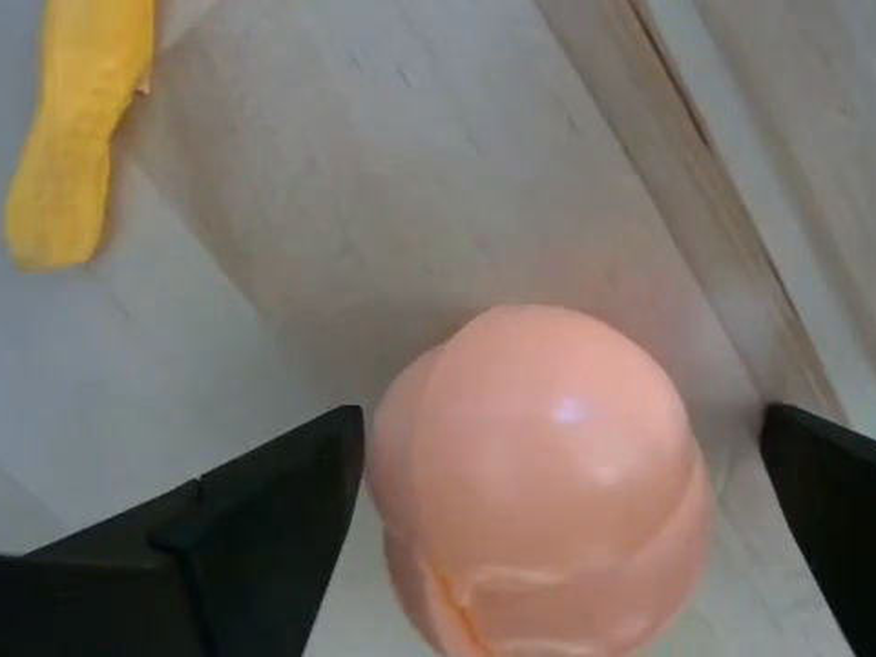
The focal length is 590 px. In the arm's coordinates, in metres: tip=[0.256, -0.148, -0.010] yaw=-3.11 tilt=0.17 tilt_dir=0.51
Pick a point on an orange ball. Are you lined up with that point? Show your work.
Orange ball: at (542, 490)
Going straight down, the gripper lands at: (579, 437)
Offset right in the image ≈ -0.003 m
Offset up in the image ≈ 0.012 m (measured parallel to the ground, though from here the point appears below the landing spot)
Image right, in the arm's axes = (cos(yaw), sin(yaw)) = (cos(-3.11), sin(-3.11)) = (-1.000, -0.032)
Image up, in the arm's axes = (-sin(yaw), cos(yaw)) = (0.032, -1.000)
Move = offset right × image right + offset up × image up = -0.003 × (-1.000, -0.032) + 0.012 × (0.032, -1.000) = (0.003, -0.012) m
New position = tip + move = (0.256, -0.148) + (0.003, -0.012) = (0.259, -0.160) m
Distance to move = √(0.003² + (-0.012)²) = 0.012 m
Lined up (within 0.02 m)? 0.012 < 0.02, so yes
